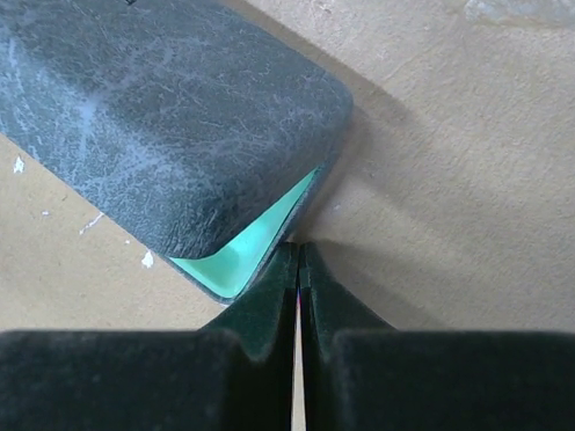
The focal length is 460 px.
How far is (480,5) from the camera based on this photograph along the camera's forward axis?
0.12 meters

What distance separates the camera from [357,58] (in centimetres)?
13.1

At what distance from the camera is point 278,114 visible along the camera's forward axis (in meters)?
0.09

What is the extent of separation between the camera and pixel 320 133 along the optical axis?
0.10 meters

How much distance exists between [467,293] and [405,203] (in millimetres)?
34

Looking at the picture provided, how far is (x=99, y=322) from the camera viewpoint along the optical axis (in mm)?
202

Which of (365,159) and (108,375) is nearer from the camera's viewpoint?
(108,375)

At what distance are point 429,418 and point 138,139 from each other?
0.187 feet

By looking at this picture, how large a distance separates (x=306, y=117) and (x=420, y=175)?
50mm

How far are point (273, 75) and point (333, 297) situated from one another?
5.2cm

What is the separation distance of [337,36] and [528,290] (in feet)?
0.30

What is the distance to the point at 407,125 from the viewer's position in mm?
131

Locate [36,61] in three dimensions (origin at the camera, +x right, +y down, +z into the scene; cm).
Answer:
(-4.0, -2.5, 7.3)

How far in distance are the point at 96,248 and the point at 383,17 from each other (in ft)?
0.47

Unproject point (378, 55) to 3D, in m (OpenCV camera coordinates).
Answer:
(0.026, -0.046, 0.129)

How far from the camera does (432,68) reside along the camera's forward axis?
124 millimetres

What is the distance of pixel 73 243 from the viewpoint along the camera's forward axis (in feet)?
0.64

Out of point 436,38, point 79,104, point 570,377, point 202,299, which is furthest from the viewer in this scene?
point 202,299

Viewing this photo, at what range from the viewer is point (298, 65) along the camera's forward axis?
0.12m

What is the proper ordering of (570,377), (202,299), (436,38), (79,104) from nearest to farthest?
1. (570,377)
2. (79,104)
3. (436,38)
4. (202,299)

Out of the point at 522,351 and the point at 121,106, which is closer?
the point at 522,351

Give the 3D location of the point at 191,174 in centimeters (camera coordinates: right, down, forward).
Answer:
(-1.5, -0.6, 7.0)

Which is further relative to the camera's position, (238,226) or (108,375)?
(238,226)
